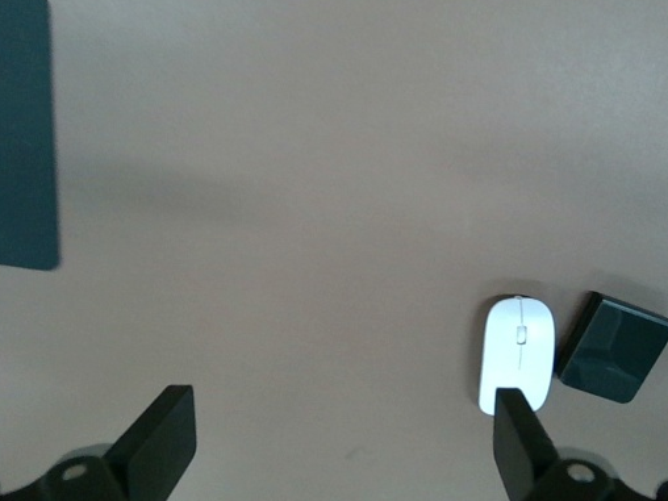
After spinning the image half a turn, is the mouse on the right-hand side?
No.
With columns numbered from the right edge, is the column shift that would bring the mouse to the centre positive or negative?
Positive.
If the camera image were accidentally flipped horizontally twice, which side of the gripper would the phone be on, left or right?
Right.
